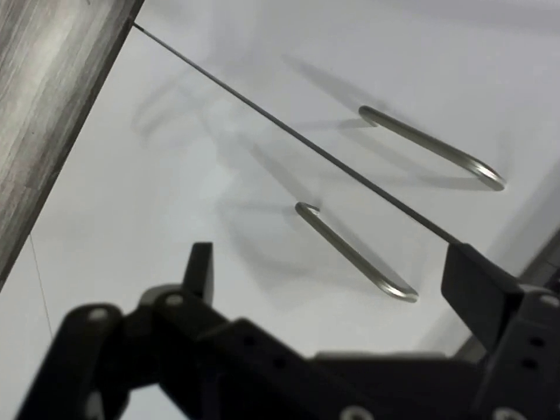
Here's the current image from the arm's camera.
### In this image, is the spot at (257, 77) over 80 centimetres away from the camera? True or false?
False.

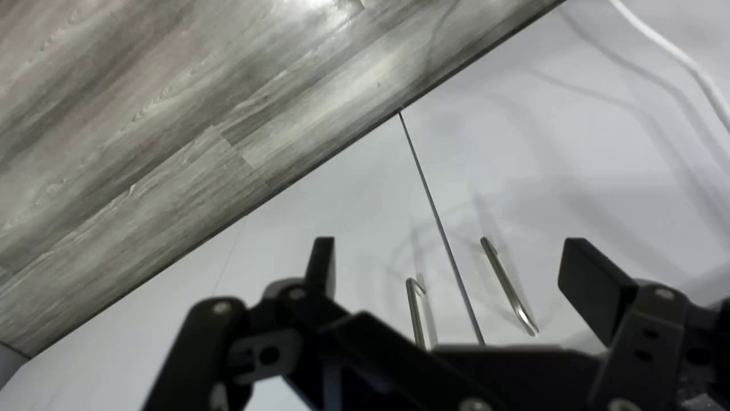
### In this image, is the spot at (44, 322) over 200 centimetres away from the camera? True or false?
False.

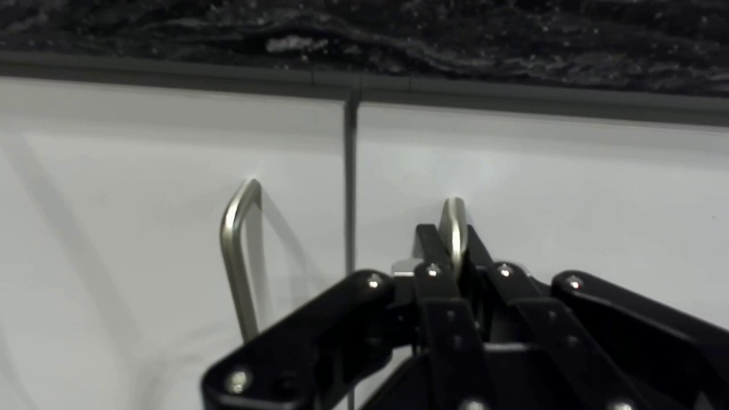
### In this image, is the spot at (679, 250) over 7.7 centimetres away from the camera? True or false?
True.

